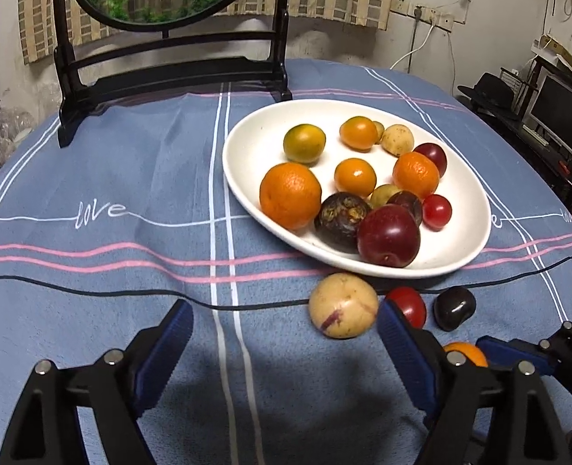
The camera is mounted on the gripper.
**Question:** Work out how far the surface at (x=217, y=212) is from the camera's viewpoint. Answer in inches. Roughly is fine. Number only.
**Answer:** 8

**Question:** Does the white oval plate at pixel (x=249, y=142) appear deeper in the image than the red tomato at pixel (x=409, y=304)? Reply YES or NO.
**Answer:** YES

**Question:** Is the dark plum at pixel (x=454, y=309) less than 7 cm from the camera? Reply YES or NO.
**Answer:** NO

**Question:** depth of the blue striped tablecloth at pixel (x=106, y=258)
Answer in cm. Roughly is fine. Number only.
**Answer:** 17

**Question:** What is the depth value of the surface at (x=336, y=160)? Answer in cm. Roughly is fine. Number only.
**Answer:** 27

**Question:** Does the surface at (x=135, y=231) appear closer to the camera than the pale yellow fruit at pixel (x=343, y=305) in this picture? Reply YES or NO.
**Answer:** NO

